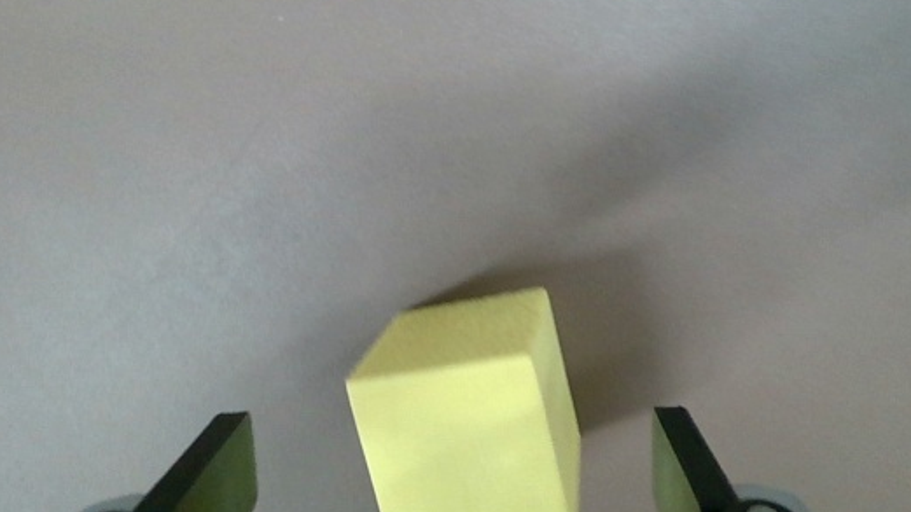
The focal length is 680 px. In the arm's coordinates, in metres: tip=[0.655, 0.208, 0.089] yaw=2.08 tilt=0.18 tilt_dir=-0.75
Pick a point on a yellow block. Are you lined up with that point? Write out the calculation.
Yellow block: pixel (458, 395)
Spot straight below the gripper: (491, 336)
Offset right in the picture ~ -0.008 m
Offset up in the picture ~ -0.014 m
Picture right, in the arm's axes = (cos(yaw), sin(yaw)) = (cos(2.08), sin(2.08)) = (-0.487, 0.873)
Picture up, in the arm's axes = (-sin(yaw), cos(yaw)) = (-0.873, -0.487)
Move = offset right * picture right + offset up * picture up = -0.008 * (-0.487, 0.873) + (-0.014) * (-0.873, -0.487) = (0.016, 0.000) m
Target = tip + move = (0.655, 0.208) + (0.016, 0.000) = (0.671, 0.208) m
Distance to move = sqrt(0.016**2 + 0.000**2) = 0.016 m
Lined up (within 0.02 m)? 0.016 < 0.02, so yes
